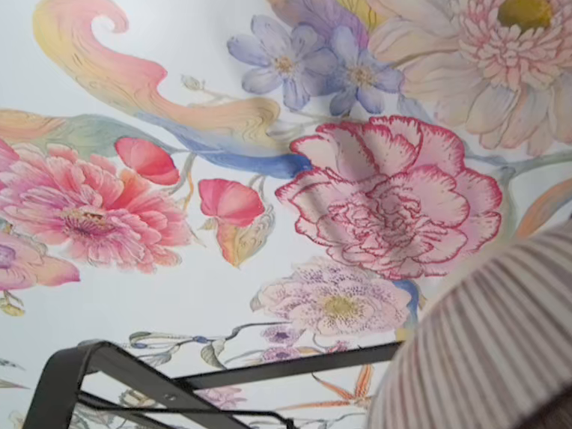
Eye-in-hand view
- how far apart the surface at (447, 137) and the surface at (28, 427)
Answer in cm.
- approx. 21.2cm
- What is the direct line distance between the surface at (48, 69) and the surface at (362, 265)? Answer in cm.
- approx. 22.0cm
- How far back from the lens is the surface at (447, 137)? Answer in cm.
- approx. 25.9cm
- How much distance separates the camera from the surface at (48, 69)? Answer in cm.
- approx. 25.2cm
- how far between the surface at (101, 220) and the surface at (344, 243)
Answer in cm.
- approx. 15.6cm
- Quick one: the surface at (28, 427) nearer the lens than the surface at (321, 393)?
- yes
